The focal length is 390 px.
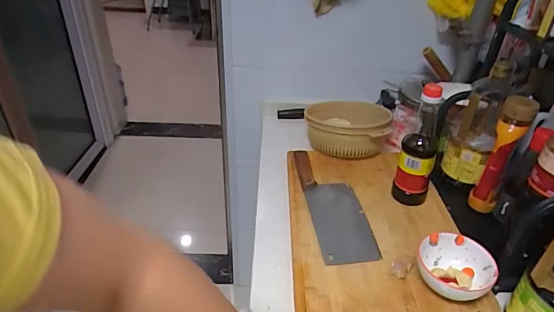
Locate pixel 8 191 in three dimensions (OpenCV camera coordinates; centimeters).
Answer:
(-12.7, 1.7, 19.0)

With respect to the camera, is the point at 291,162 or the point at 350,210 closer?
the point at 350,210

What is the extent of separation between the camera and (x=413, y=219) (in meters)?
0.735

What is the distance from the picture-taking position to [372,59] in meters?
1.309

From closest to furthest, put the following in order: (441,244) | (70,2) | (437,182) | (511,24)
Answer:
1. (441,244)
2. (511,24)
3. (437,182)
4. (70,2)

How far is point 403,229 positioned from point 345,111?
362 mm

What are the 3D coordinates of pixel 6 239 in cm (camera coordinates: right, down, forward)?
(-12.4, 3.8, 18.5)

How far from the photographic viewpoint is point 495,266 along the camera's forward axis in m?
0.563

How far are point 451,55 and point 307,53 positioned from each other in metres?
0.428

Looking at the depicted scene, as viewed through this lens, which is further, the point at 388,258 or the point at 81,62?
the point at 81,62

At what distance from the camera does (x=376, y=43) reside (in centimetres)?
126.0

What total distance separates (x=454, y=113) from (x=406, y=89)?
0.174 m

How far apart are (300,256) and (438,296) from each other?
0.728 ft

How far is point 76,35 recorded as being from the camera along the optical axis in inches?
95.39

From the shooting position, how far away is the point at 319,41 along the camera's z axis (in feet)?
3.719

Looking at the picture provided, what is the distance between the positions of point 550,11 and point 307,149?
1.743ft

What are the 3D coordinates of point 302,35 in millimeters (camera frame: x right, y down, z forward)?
(74, -347, 1118)

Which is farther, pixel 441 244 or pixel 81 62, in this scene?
pixel 81 62

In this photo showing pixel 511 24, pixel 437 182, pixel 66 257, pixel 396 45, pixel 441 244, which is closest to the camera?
pixel 66 257

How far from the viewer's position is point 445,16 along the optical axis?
0.909m

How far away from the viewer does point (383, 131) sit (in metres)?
0.854

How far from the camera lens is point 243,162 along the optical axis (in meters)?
1.216

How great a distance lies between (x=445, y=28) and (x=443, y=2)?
7.5cm
